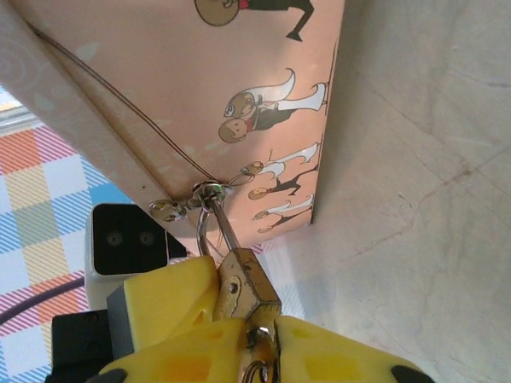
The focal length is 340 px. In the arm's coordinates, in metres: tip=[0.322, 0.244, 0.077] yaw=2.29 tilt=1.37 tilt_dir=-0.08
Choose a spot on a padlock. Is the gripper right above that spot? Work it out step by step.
Padlock: at (246, 286)
Where the gripper would land: (464, 267)
Error right in the image ≈ -0.013 m
Error up in the image ≈ -0.002 m
Image right, in the arm's axes = (cos(yaw), sin(yaw)) = (cos(2.29), sin(2.29)) = (-0.659, 0.752)
Image up, in the arm's axes = (-sin(yaw), cos(yaw)) = (-0.752, -0.659)
Move = error right × image right + error up × image up = -0.013 × (-0.659, 0.752) + (-0.002) × (-0.752, -0.659) = (0.010, -0.008) m
Target = tip + move = (0.322, 0.244) + (0.010, -0.008) = (0.332, 0.236) m
Length of the move = √(0.010² + (-0.008)²) = 0.013 m
Lined up (within 0.02 m)? 0.013 < 0.02, so yes
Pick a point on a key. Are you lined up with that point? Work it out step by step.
Key: at (260, 375)
Where the gripper would land: (464, 267)
Error right in the image ≈ 0.012 m, after correcting for the viewing angle (in raw pixels, the point is left of the landing spot)
Error up in the image ≈ -0.003 m
Image right, in the arm's axes = (cos(yaw), sin(yaw)) = (cos(2.29), sin(2.29)) = (-0.659, 0.752)
Image up, in the arm's axes = (-sin(yaw), cos(yaw)) = (-0.752, -0.659)
Move = error right × image right + error up × image up = 0.012 × (-0.659, 0.752) + (-0.003) × (-0.752, -0.659) = (-0.006, 0.011) m
Target = tip + move = (0.322, 0.244) + (-0.006, 0.011) = (0.316, 0.255) m
Length of the move = √((-0.006)² + 0.011²) = 0.013 m
Lined up (within 0.02 m)? 0.013 < 0.02, so yes
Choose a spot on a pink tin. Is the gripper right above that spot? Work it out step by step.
Pink tin: at (195, 94)
Where the gripper would land: (464, 267)
Error right in the image ≈ -0.067 m
Error up in the image ≈ 0.020 m
Image right, in the arm's axes = (cos(yaw), sin(yaw)) = (cos(2.29), sin(2.29)) = (-0.659, 0.752)
Image up, in the arm's axes = (-sin(yaw), cos(yaw)) = (-0.752, -0.659)
Move = error right × image right + error up × image up = -0.067 × (-0.659, 0.752) + 0.020 × (-0.752, -0.659) = (0.029, -0.064) m
Target = tip + move = (0.322, 0.244) + (0.029, -0.064) = (0.351, 0.180) m
Length of the move = √(0.029² + (-0.064)²) = 0.070 m
Lined up (within 0.02 m)? 0.070 ≥ 0.02, so no
